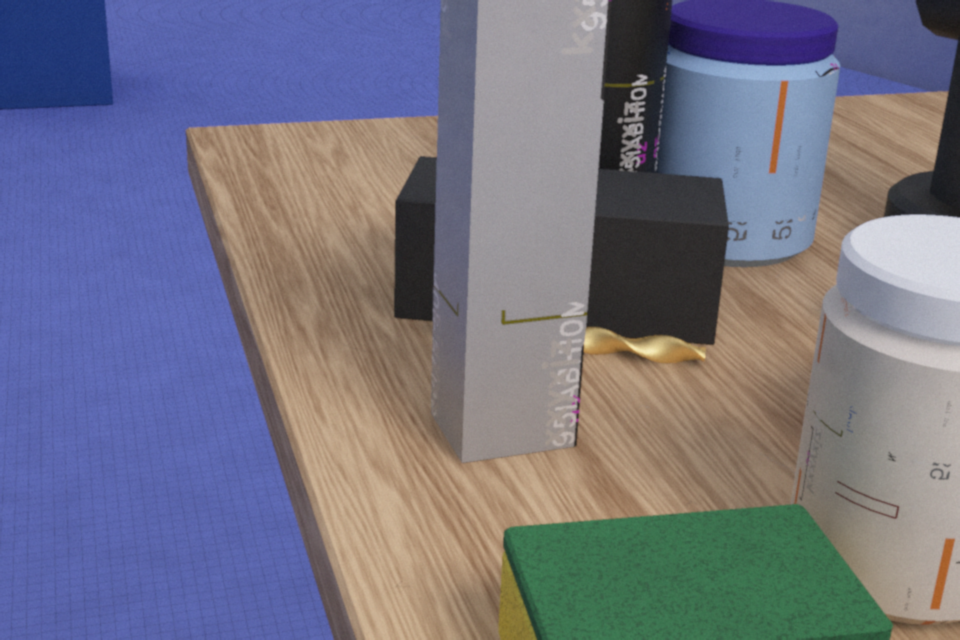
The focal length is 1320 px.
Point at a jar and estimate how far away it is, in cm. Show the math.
Pixel: (752, 116)
Edges: (661, 125), (828, 141)
Size in the image = sqrt((828 - 661)**2 + (141 - 125)**2) = 168 px
Real size ~ 7.7 cm
Depth = focal length * real size / size in the image = 1320 * 7.7 / 168 = 60.5 cm
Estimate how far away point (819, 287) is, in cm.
59.9
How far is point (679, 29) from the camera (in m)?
0.590
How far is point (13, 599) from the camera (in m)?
1.475
